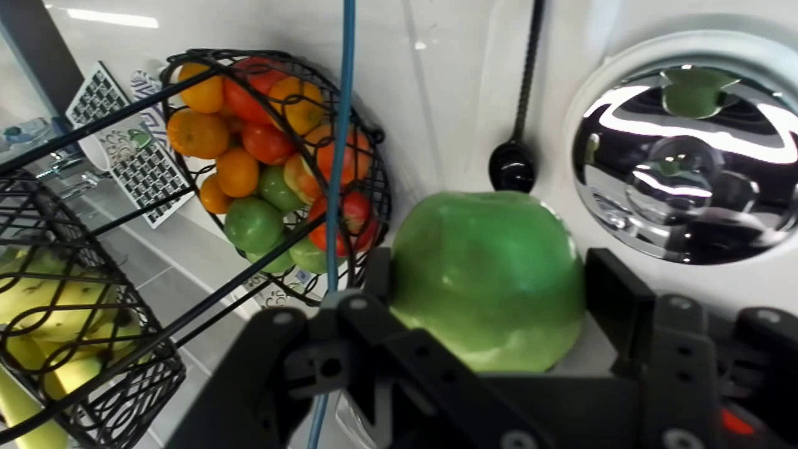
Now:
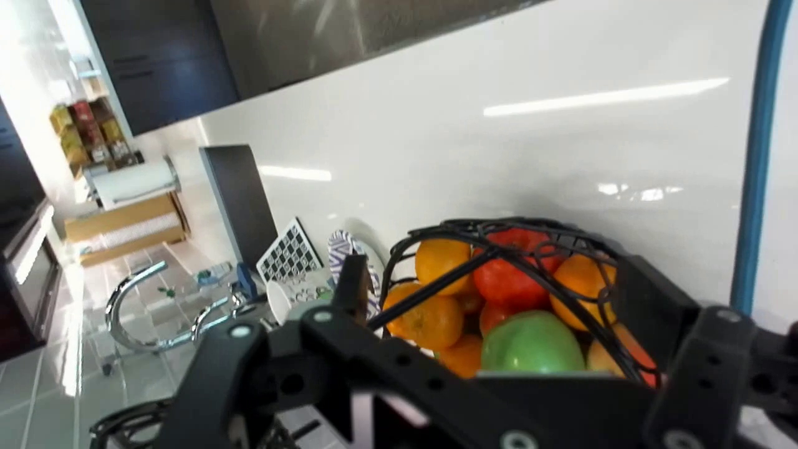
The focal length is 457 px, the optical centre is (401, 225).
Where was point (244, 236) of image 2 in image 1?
[50, 87]
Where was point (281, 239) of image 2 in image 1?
[88, 85]
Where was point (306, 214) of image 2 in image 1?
[109, 58]
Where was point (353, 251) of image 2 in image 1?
[154, 91]
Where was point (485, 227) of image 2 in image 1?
[220, 53]
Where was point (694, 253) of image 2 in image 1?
[365, 74]
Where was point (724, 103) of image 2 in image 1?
out of view
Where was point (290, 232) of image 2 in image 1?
[96, 77]
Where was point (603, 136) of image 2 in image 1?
out of view
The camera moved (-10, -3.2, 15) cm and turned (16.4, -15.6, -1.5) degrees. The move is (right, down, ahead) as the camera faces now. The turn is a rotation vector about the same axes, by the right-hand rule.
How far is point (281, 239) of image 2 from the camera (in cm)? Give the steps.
In image 1: (88, 85)
Lens distortion: small
Without the rotation = (88, 85) rotated by (-16.4, 15.6, 1.5) degrees = (256, 224)
Shift in x = 256 - 281 = -25 px
Pixels from centre = 256 - 401 = -145 px
Depth = (focal length * move right - pixels from centre * move ahead) / shift = (457 * (-10) - (-145) * 15) / (-25) = (-4570 - (-2175)) / (-25) = -2395 / (-25) = 95.8 cm
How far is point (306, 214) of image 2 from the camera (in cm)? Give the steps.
In image 1: (109, 58)
Lens distortion: small
Without the rotation = (109, 58) rotated by (-16.4, 15.6, 1.5) degrees = (275, 202)
Shift in x = 275 - 306 = -31 px
Pixels from centre = 275 - 401 = -126 px
Depth = (focal length * move right - pixels from centre * move ahead) / shift = (457 * (-10) - (-126) * 15) / (-31) = (-4570 - (-1890)) / (-31) = -2680 / (-31) = 86.5 cm
